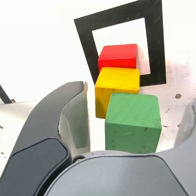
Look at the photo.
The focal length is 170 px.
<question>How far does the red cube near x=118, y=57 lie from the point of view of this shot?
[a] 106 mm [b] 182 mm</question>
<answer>[b]</answer>
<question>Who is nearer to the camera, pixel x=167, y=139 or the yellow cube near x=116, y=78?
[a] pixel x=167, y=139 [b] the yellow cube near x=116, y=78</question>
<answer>[b]</answer>
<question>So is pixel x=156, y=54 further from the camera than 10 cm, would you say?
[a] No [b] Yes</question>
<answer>[b]</answer>
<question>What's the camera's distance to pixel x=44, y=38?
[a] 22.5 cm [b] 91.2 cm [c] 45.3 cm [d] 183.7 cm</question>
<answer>[a]</answer>
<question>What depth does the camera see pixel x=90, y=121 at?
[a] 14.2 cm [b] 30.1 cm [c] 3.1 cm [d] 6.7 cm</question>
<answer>[b]</answer>
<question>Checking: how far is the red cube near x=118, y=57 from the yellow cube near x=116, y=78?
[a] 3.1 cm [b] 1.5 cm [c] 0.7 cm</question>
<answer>[a]</answer>
